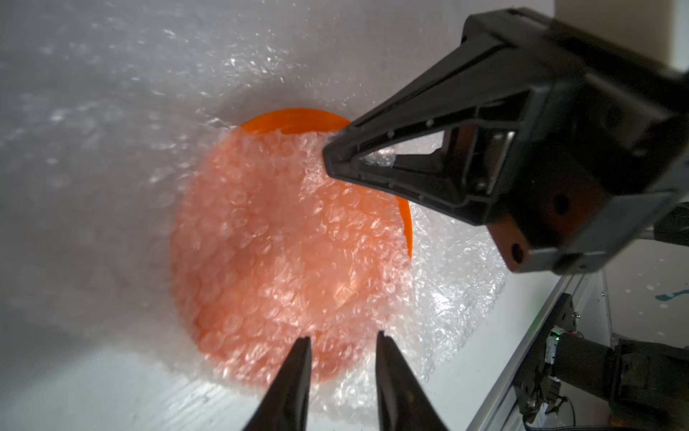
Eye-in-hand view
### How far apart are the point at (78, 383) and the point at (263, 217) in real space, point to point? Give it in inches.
Approximately 4 inches.

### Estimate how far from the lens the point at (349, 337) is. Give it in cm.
Approximately 14 centimetres.

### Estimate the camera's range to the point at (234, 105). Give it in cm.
Approximately 14 centimetres.

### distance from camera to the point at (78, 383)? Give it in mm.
Approximately 108 millimetres.

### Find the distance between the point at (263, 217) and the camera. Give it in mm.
Approximately 131 millimetres.

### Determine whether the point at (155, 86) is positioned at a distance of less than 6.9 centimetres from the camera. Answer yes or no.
No.

